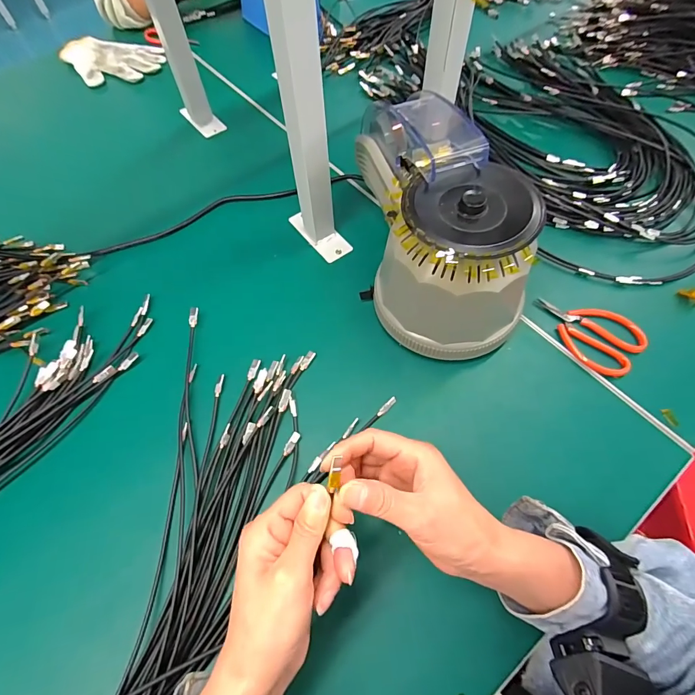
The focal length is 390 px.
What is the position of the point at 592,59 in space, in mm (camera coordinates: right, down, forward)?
(443, -520, 701)

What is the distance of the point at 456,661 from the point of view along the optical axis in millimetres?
301

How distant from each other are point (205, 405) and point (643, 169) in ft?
2.158

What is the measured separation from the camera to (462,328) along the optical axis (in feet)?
1.285

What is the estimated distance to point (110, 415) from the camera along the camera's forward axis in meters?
0.426

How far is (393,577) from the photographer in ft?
1.086

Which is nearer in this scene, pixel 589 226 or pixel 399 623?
pixel 399 623

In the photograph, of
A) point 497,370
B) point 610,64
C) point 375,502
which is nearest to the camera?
point 375,502

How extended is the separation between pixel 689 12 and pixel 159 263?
94.9cm

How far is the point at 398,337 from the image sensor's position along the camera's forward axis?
16.68 inches

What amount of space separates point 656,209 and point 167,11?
27.40 inches

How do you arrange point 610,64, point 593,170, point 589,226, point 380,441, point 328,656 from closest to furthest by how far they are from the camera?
point 380,441 < point 328,656 < point 589,226 < point 593,170 < point 610,64

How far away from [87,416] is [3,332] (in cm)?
15.1

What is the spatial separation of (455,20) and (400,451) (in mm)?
425

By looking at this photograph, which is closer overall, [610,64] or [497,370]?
[497,370]

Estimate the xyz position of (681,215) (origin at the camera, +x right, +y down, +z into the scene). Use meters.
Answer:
(0.447, -0.176, 0.518)

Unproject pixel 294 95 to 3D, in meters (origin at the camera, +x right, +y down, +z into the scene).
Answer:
(-0.047, -0.224, 0.344)

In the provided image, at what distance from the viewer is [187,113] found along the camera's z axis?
2.118ft

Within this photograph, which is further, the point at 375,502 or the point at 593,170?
the point at 593,170

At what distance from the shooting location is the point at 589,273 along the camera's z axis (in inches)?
18.26

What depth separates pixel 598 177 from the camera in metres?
0.530

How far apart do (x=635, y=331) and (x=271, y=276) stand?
0.419 m

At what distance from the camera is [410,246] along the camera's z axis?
0.344 meters
